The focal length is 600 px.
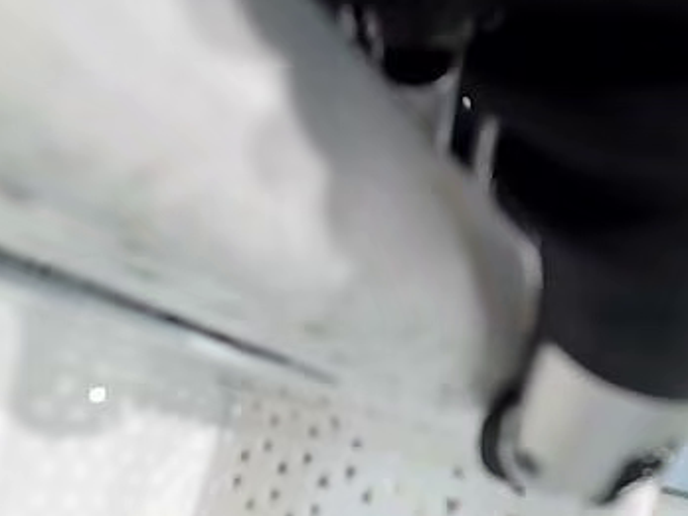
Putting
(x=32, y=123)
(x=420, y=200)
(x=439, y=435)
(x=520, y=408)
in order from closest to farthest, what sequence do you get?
1. (x=32, y=123)
2. (x=420, y=200)
3. (x=520, y=408)
4. (x=439, y=435)

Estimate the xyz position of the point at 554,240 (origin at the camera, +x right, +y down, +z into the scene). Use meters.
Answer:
(0.021, -0.002, 0.060)

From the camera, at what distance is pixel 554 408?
7.7cm

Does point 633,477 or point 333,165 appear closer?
point 333,165

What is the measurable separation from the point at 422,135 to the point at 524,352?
35 millimetres

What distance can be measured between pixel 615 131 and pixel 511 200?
0.019 m

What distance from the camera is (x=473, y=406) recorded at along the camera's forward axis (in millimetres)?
93

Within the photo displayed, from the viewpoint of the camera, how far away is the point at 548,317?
0.226ft

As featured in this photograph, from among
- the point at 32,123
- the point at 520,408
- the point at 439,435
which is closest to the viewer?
the point at 32,123

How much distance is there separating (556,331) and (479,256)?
0.043 ft

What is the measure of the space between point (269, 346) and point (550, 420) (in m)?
0.040

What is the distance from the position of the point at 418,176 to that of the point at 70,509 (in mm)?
181

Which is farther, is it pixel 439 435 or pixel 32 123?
pixel 439 435

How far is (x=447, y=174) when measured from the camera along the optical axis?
72 mm

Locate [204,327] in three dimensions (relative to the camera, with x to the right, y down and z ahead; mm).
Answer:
(-22, 11, 96)

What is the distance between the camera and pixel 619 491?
8.6cm

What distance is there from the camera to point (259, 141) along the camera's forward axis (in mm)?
51

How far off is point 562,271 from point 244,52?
37mm

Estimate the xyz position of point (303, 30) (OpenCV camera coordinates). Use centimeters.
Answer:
(-0.3, -1.9, 5.2)

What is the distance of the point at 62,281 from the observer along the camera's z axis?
0.131 meters

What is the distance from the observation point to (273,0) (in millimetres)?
49

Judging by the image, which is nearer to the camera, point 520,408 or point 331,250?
point 331,250

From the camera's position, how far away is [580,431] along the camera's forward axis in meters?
0.077
